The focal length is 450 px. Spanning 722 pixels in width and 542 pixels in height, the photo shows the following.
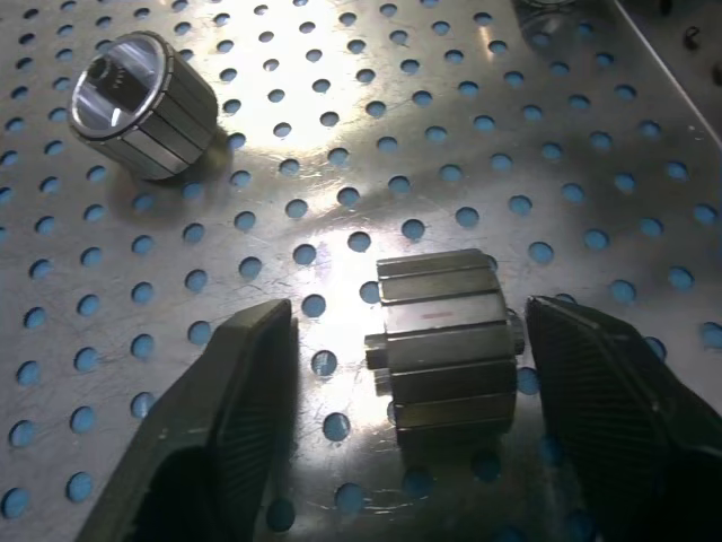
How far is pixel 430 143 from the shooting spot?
128 millimetres

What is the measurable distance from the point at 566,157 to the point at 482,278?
5.8cm

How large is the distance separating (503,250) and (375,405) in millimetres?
50

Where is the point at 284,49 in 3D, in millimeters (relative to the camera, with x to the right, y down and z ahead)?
(-25, -77, 150)

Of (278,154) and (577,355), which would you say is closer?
(577,355)

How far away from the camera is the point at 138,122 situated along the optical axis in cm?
11.1

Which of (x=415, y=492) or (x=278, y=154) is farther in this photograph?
(x=278, y=154)

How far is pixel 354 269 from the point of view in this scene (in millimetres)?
114

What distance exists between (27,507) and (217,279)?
0.214 ft

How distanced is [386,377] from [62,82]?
158 mm

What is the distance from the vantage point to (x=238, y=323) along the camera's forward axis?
87 mm

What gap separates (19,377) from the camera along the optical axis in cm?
11.1

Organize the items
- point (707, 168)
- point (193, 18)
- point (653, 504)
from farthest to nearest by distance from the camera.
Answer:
1. point (193, 18)
2. point (707, 168)
3. point (653, 504)

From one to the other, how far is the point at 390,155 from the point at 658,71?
3.30 inches

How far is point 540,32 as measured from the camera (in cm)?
14.0

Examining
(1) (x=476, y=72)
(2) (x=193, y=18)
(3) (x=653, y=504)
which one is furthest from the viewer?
(2) (x=193, y=18)

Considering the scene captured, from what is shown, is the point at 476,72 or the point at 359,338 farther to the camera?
the point at 476,72

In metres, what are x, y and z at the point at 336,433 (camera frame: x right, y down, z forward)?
(-0.004, 0.035, 0.098)

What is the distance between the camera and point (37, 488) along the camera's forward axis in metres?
0.100

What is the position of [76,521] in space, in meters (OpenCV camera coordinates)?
(-0.061, 0.054, 0.096)

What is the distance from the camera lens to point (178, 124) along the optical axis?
0.120 meters

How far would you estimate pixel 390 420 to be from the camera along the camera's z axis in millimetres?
98
